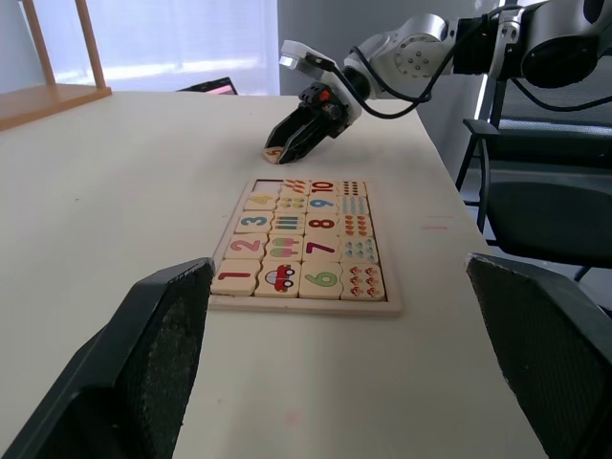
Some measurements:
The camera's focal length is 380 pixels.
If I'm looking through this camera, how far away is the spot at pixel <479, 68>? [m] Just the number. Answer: 0.403
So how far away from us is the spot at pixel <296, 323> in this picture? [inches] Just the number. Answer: 8.8
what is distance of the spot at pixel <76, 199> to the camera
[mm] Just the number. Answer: 355
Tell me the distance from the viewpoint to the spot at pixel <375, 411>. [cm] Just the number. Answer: 17.6
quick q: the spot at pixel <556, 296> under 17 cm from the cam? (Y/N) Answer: Y
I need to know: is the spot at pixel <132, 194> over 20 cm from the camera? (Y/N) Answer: Y
